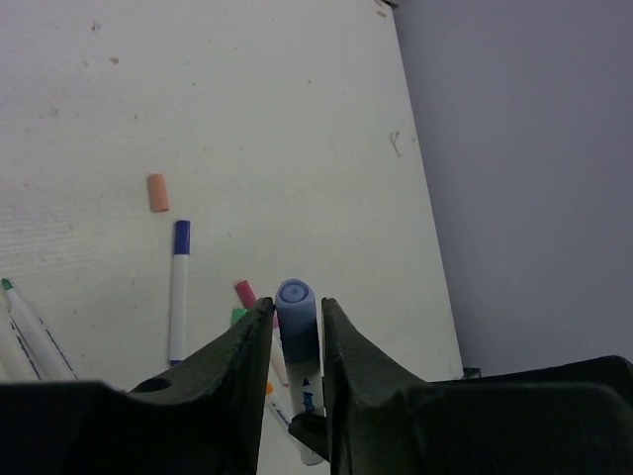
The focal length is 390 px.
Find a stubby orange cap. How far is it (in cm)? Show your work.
Position in the image: (156, 193)
Endpoints: (154, 174), (160, 212)
Size in pixels = √((160 - 154)² + (212 - 174)²) = 38 px
Real size ≈ 3.1 cm
Depth = focal length × real size / size in pixels = 390 × 3.1 / 38 = 31.8 cm
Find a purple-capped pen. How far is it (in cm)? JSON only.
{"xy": [179, 287], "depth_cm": 32.3}
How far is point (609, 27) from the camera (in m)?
0.56
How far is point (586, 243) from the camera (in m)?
0.62
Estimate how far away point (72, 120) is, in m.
0.28
